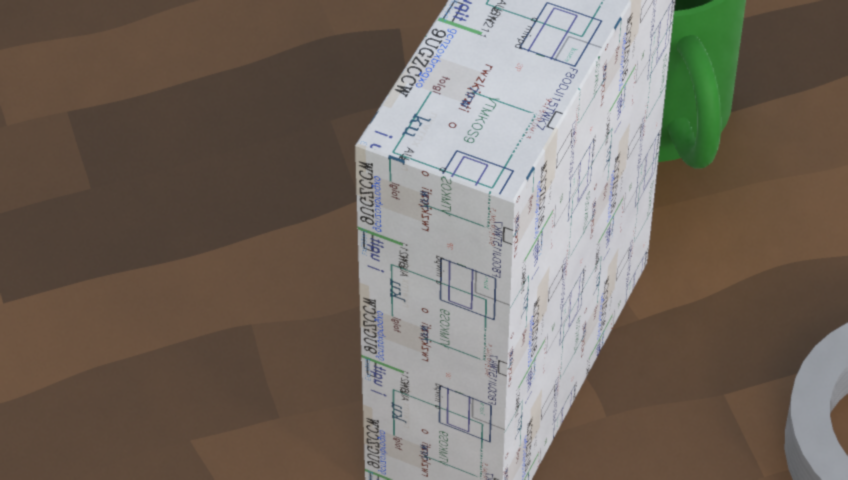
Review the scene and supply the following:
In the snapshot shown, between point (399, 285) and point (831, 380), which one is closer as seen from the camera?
point (399, 285)

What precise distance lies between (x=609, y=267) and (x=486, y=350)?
0.123m

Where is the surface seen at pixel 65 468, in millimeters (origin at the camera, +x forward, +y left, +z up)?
(1071, 144, -92)

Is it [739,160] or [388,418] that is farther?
[739,160]

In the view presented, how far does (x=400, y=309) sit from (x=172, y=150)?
0.802 ft

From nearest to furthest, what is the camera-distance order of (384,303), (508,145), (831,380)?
1. (508,145)
2. (384,303)
3. (831,380)

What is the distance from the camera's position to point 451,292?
94.1cm

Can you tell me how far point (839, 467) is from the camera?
1.042 metres

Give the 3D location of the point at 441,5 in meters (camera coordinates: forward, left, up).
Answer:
(1.231, -0.008, 0.108)

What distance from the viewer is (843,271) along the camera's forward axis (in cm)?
113.4

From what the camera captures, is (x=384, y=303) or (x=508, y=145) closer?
(x=508, y=145)

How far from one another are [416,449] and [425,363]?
2.31 inches

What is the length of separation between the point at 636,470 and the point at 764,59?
0.234 m

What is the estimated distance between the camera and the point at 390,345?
0.983 metres

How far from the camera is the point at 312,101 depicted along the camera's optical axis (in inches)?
47.00

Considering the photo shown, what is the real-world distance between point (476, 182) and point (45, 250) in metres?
0.307

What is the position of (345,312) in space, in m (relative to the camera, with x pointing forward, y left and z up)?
(1.120, 0.033, -0.030)

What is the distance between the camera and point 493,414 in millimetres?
987

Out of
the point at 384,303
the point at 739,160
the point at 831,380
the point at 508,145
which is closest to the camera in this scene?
the point at 508,145

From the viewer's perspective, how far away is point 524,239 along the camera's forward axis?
918mm

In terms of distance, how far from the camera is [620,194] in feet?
3.407

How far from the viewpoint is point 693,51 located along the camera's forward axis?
1.102 meters

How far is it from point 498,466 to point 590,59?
0.569ft
